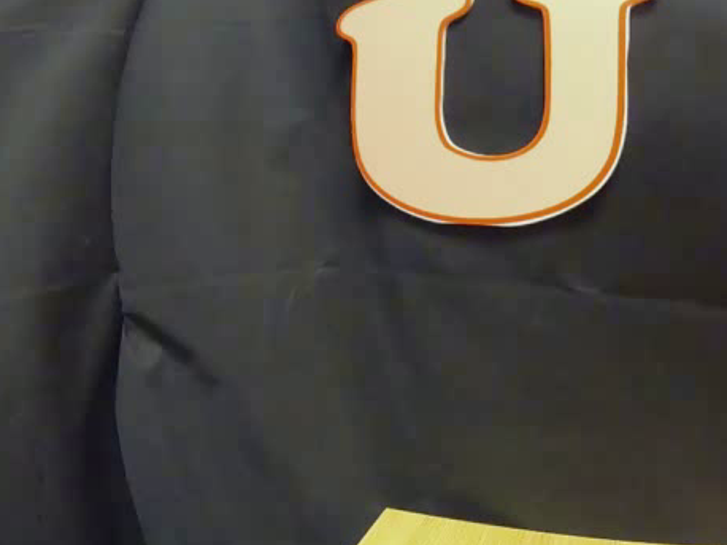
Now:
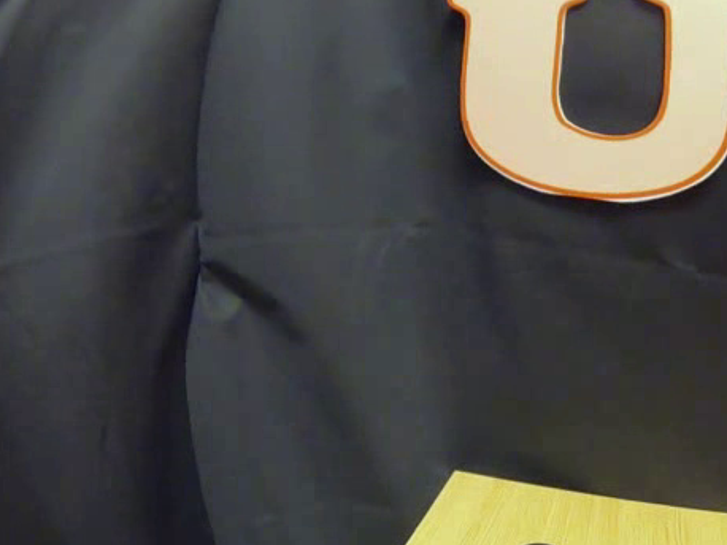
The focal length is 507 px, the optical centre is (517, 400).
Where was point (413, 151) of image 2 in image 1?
[310, 189]
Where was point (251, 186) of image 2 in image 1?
[163, 235]
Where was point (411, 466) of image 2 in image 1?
[338, 504]
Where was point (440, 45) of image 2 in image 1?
[335, 76]
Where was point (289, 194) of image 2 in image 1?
[197, 241]
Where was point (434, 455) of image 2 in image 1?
[362, 492]
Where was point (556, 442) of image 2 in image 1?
[477, 477]
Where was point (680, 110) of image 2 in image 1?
[564, 119]
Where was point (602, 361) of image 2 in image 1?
[512, 393]
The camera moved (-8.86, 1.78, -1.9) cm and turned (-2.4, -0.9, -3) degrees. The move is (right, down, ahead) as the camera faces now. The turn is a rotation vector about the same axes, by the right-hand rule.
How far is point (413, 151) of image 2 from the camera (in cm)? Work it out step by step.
In image 1: (310, 189)
Lens distortion: too large to triangulate
Estimated depth ≈ 48.2 cm
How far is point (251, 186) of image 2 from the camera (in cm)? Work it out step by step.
In image 1: (163, 235)
Lens distortion: too large to triangulate
Estimated depth ≈ 46.2 cm
